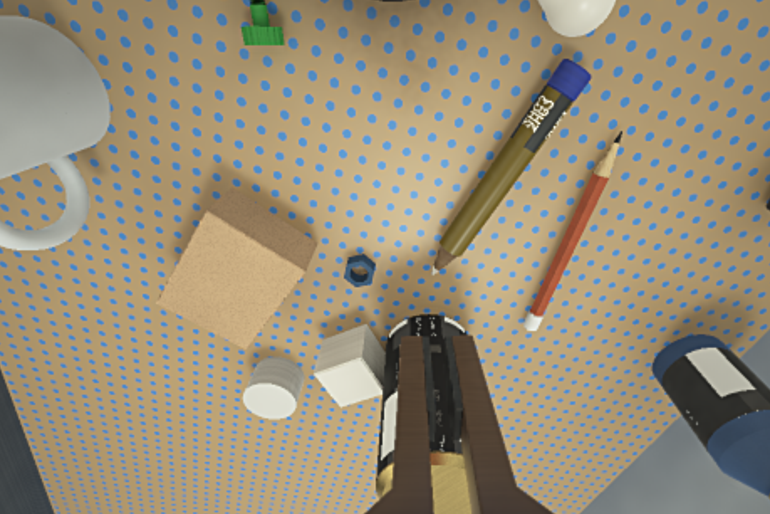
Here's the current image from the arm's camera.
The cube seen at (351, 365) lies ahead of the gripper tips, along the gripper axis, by 101mm.
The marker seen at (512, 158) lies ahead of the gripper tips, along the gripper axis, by 121mm.
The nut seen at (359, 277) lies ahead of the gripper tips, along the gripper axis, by 135mm.
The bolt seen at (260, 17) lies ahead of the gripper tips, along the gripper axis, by 127mm.
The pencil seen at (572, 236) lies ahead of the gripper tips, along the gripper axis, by 127mm.
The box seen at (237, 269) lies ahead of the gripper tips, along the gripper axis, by 103mm.
